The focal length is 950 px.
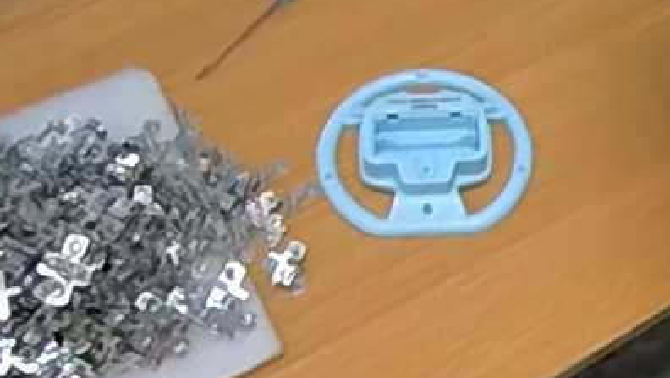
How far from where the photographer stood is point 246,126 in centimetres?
49.4

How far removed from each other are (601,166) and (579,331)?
0.299 ft

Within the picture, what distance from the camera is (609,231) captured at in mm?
436

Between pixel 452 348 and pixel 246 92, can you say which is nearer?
pixel 452 348

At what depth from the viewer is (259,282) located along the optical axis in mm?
439

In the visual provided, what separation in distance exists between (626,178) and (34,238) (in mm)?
270

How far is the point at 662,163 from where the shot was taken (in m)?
0.457

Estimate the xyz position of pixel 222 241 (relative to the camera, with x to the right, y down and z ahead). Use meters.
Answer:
(-0.050, 0.024, 0.446)

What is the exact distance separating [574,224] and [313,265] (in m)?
0.124

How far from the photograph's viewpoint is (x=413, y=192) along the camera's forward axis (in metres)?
0.446

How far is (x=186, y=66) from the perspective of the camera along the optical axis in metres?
0.525

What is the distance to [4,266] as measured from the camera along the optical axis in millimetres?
410

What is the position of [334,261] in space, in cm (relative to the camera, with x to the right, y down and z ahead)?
(0.1, 3.4, 44.4)

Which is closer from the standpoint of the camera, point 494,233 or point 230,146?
point 494,233

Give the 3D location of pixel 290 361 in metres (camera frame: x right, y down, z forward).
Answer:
(-0.018, 0.074, 0.417)

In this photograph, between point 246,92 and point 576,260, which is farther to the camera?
point 246,92

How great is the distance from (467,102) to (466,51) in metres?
0.052

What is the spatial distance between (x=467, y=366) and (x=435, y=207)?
3.06 inches

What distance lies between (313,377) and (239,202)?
0.095 metres

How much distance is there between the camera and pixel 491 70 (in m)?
0.501

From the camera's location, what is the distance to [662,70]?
49.0 centimetres
